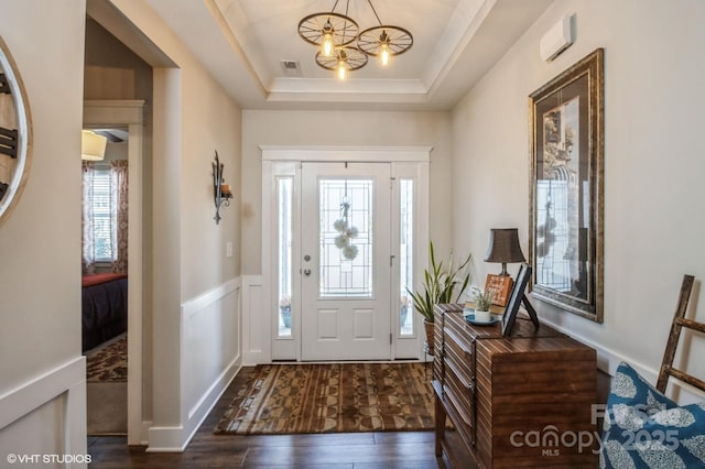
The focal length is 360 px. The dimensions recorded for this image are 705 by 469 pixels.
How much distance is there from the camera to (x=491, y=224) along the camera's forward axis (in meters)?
2.70

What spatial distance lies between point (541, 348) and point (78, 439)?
182 cm

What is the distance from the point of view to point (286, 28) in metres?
2.53

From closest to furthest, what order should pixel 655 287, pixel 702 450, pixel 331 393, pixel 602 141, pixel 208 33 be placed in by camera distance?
1. pixel 702 450
2. pixel 655 287
3. pixel 602 141
4. pixel 208 33
5. pixel 331 393

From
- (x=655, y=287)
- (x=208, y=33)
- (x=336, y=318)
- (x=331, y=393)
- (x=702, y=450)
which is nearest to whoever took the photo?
(x=702, y=450)

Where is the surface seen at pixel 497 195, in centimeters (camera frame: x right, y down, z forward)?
(105, -28, 260)

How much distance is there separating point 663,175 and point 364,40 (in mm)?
2106

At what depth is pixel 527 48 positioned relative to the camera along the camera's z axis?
2.16 metres

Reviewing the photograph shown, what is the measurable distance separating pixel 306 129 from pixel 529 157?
7.41 ft

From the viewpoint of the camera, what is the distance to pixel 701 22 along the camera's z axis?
111 cm

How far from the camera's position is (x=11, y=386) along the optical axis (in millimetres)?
1096

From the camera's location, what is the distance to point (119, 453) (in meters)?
2.27

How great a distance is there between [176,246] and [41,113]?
3.84 feet

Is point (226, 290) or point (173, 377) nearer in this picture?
point (173, 377)

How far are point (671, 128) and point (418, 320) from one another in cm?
285

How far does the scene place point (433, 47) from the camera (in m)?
2.78

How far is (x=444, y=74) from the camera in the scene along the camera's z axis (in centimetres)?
281

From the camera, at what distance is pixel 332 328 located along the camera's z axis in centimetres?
370

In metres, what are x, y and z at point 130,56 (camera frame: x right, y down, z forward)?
(-1.46, -1.17, 2.34)

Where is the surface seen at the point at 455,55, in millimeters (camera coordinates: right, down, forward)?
(727, -1263, 2521)

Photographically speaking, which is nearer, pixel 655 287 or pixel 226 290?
pixel 655 287

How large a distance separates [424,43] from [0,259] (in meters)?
2.76

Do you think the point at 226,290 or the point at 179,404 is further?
the point at 226,290
